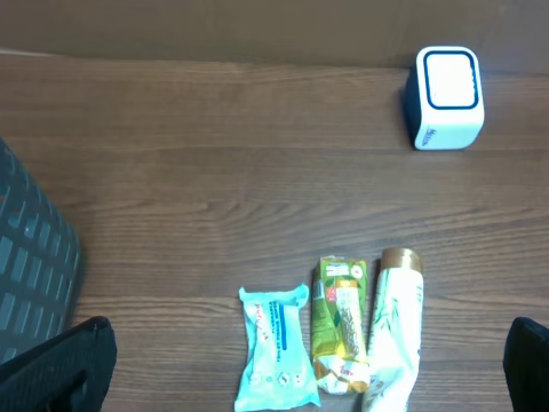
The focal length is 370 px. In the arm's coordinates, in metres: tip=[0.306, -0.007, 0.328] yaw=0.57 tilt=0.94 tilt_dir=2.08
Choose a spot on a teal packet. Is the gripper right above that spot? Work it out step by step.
Teal packet: pixel (277, 388)
Spot straight below the gripper: (277, 383)
Offset right in the picture ≈ 0.000 m
Offset up in the picture ≈ -0.004 m
Picture right, in the arm's axes = (cos(yaw), sin(yaw)) = (cos(0.57), sin(0.57)) = (0.842, 0.540)
Picture up, in the arm's axes = (-sin(yaw), cos(yaw)) = (-0.540, 0.842)
Move = offset right · picture right + offset up · picture up = 0.000 · (0.842, 0.540) + (-0.004) · (-0.540, 0.842) = (0.002, -0.003) m
New position = tip + move = (0.306, -0.007) + (0.002, -0.003) = (0.308, -0.010) m
Length of the move = √(0.002² + (-0.003)²) = 0.004 m
Lined up (within 0.02 m)? 0.004 < 0.02, so yes
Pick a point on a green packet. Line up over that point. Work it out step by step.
Green packet: pixel (341, 275)
Spot straight below the gripper: (277, 383)
Offset right in the picture ≈ 0.064 m
Offset up in the picture ≈ 0.106 m
Picture right, in the arm's axes = (cos(yaw), sin(yaw)) = (cos(0.57), sin(0.57)) = (0.842, 0.540)
Picture up, in the arm's axes = (-sin(yaw), cos(yaw)) = (-0.540, 0.842)
Move = offset right · picture right + offset up · picture up = 0.064 · (0.842, 0.540) + 0.106 · (-0.540, 0.842) = (-0.003, 0.124) m
New position = tip + move = (0.306, -0.007) + (-0.003, 0.124) = (0.303, 0.117) m
Length of the move = √((-0.003)² + 0.124²) = 0.124 m
Lined up before the move (within 0.02 m)? 0.124 ≥ 0.02, so no
